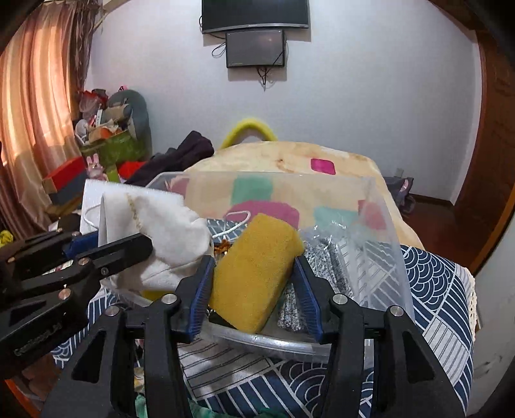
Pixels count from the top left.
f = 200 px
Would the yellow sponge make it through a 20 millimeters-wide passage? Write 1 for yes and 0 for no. 0
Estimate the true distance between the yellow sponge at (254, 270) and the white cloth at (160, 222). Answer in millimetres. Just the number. 67
